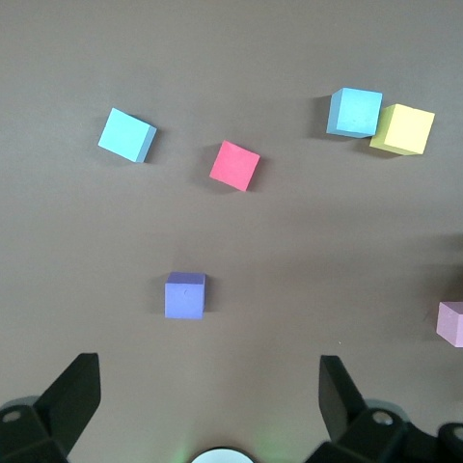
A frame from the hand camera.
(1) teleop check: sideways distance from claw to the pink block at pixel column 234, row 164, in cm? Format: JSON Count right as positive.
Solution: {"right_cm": 1.3}
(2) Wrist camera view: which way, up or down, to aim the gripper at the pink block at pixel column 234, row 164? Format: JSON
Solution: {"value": "up"}
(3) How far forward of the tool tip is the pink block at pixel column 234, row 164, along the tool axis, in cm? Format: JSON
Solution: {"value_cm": 40.8}
